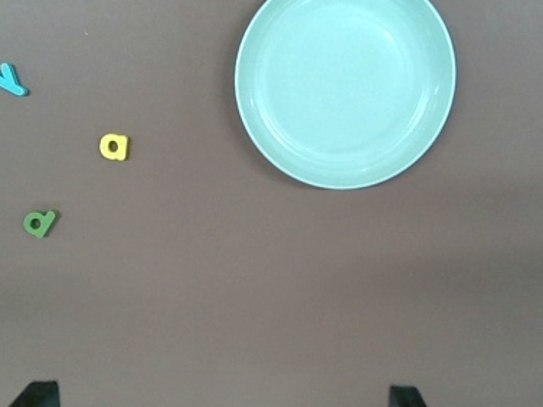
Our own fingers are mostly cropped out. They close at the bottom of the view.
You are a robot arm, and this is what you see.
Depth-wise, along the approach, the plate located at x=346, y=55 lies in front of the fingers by 15 inches.
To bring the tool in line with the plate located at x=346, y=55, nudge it right.
